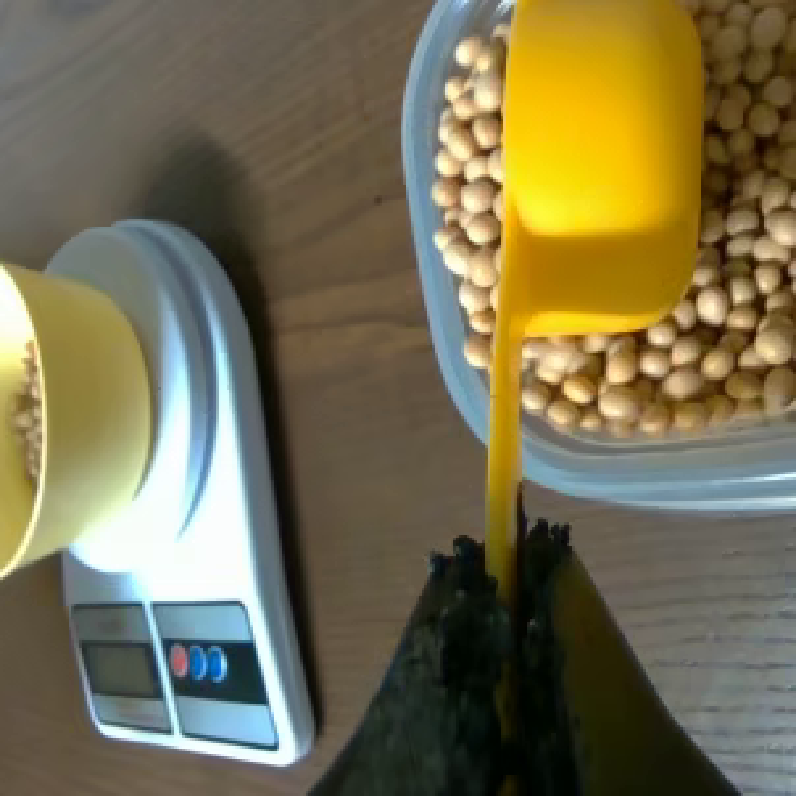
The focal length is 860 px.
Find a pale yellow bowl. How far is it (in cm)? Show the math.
Position in the image: (96, 438)
Endpoints: (34, 272), (34, 560)
Apparent size = 560 - 272 = 288 px
Real size ~ 9.9 cm
Depth = focal length * real size / apparent size = 860 * 9.9 / 288 = 29.6 cm
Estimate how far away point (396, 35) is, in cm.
29.4
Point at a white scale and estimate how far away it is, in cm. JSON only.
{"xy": [183, 628], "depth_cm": 33.6}
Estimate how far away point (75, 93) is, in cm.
44.9
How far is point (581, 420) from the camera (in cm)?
17.1
